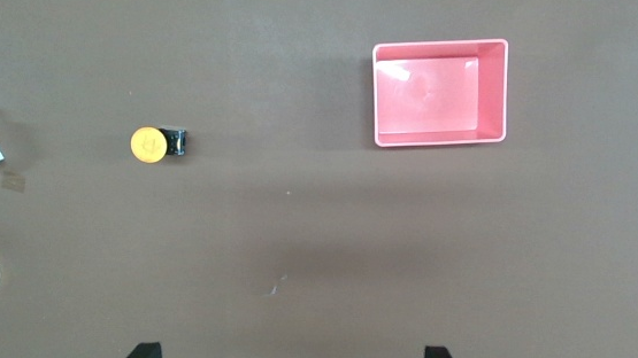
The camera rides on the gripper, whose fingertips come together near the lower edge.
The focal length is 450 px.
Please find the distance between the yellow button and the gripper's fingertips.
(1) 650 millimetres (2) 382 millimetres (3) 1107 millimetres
(2)
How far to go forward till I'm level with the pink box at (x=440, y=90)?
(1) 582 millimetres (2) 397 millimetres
(2)
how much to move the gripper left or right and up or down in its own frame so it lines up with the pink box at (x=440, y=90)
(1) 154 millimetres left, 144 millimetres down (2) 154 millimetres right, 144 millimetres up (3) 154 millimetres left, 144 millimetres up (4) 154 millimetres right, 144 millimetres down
(2)
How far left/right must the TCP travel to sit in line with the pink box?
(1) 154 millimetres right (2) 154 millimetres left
(1)
